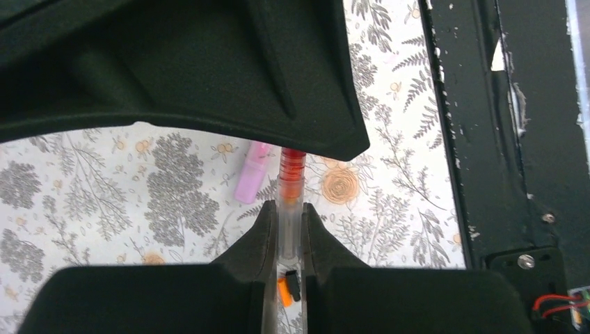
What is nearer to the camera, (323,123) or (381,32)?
(323,123)

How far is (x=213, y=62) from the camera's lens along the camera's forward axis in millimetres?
82

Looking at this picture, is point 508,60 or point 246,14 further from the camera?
point 508,60

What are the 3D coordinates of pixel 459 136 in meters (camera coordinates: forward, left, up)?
(0.304, -0.167, 0.034)

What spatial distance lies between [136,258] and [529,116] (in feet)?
1.493

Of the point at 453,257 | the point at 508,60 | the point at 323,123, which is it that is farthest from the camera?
the point at 453,257

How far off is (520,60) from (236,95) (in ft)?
1.044

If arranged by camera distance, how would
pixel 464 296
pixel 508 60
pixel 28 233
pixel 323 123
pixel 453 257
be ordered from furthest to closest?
pixel 28 233 > pixel 453 257 > pixel 508 60 > pixel 323 123 > pixel 464 296

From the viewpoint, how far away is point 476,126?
0.301 m

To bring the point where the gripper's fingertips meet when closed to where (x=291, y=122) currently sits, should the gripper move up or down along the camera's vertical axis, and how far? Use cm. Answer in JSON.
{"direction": "up", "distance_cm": 3.5}

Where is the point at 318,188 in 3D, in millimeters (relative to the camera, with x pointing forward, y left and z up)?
(324, -24, -19)

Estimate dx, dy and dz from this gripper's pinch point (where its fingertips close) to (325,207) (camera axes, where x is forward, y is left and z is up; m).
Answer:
(0.177, -0.034, -0.022)

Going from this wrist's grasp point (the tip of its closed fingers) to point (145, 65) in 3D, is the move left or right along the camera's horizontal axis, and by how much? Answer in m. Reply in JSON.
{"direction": "left", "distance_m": 0.036}

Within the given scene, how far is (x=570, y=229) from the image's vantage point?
0.301 metres

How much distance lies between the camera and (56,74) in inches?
2.64

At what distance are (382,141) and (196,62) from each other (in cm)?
26.0

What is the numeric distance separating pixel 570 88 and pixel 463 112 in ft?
0.324

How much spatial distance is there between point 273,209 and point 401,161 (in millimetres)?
221

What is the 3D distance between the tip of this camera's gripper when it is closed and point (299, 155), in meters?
0.044

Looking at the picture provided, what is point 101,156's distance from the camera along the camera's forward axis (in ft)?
1.128

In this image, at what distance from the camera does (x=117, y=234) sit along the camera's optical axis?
0.354 meters

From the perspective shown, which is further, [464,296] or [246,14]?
[246,14]

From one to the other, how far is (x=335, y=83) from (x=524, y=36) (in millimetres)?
292

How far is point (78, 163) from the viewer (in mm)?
348

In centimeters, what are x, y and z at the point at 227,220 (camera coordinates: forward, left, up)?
(33.9, 7.8, -5.7)

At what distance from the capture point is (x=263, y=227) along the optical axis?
0.106m

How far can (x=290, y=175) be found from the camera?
0.377 ft
